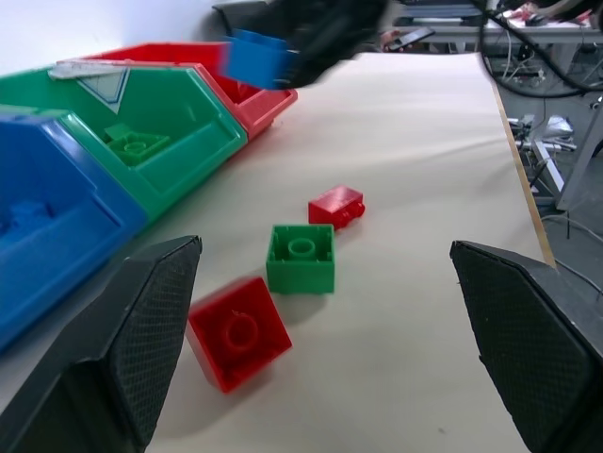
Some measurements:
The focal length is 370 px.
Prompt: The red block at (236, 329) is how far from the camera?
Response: 143 mm

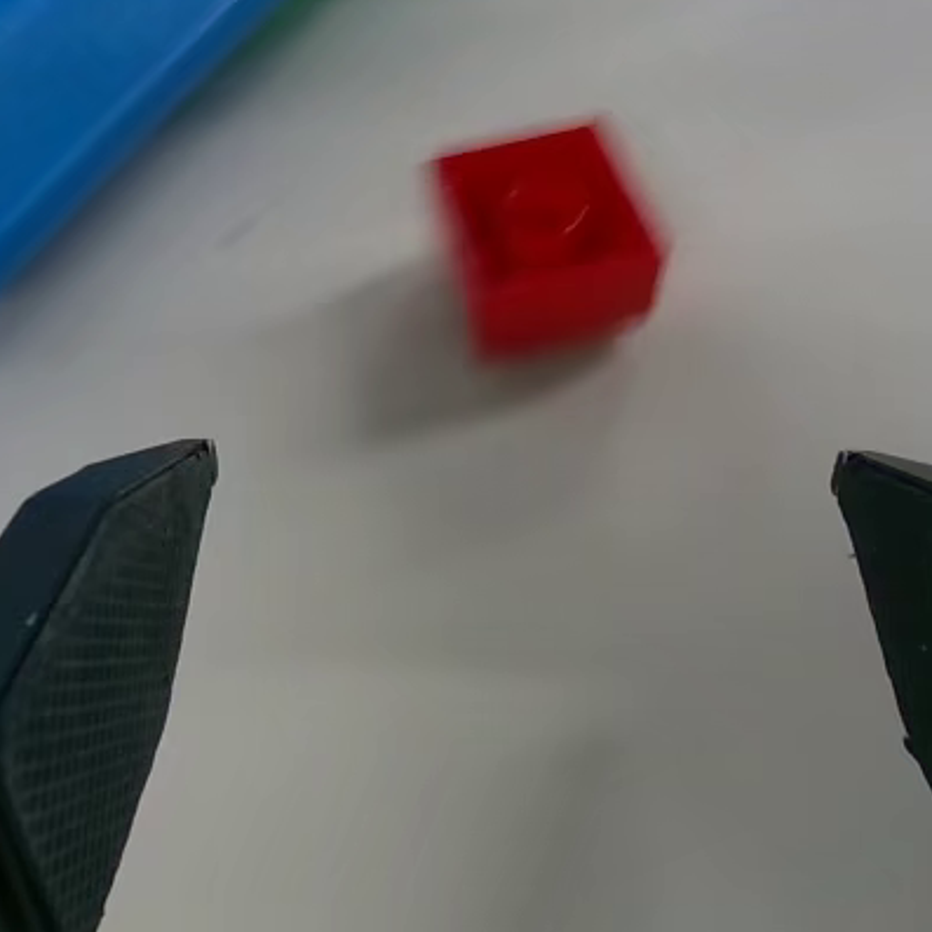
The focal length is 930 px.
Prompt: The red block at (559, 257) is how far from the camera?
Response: 154 mm

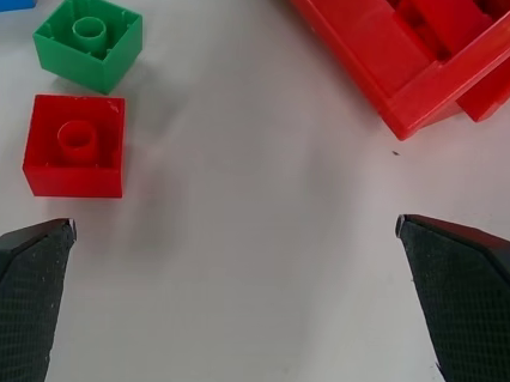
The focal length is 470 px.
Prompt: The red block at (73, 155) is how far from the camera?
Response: 160 mm

